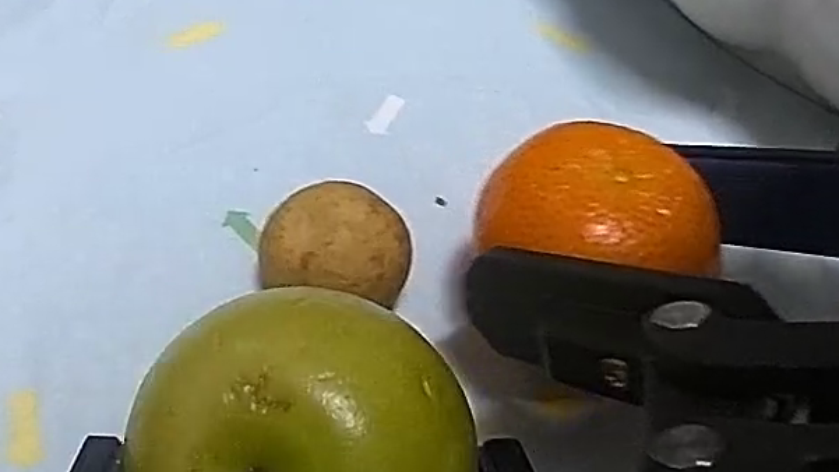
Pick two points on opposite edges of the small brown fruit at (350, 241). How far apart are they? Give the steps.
True size ≈ 2.8 cm
Edges: (262, 227), (412, 252)
Apparent size = √((412 − 262)² + (252 − 227)²) = 152 px
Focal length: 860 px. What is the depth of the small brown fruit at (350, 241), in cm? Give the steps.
Depth = focal length × true size / apparent size = 860 × 2.8 / 152 = 15.8 cm
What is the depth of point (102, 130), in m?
0.192
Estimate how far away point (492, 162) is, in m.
0.192
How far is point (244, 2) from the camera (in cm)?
22.6
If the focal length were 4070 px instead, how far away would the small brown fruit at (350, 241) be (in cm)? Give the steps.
Depth = focal length × true size / apparent size = 4070 × 2.8 / 152 = 75.0 cm
